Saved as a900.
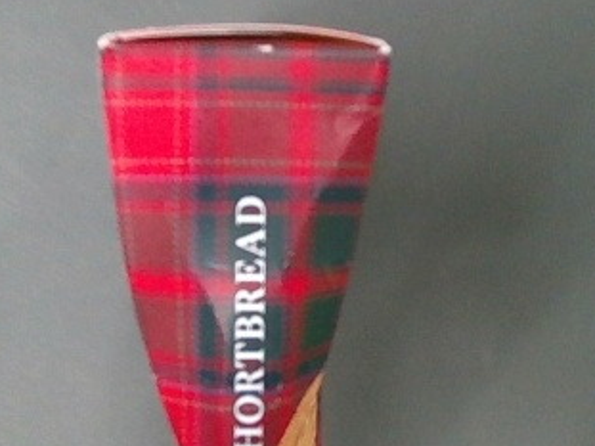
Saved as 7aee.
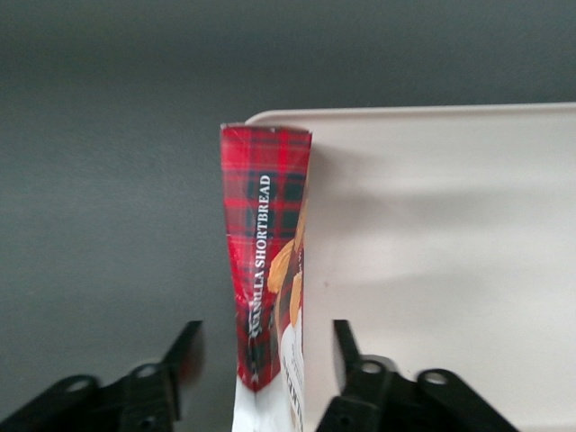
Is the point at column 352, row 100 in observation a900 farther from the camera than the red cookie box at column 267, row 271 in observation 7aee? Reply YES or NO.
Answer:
NO
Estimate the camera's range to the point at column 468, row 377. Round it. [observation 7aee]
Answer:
11 in
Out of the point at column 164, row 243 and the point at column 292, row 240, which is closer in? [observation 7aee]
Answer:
the point at column 292, row 240
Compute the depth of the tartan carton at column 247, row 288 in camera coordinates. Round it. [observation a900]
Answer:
4 in
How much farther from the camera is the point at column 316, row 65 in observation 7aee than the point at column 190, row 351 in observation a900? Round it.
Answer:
5 in
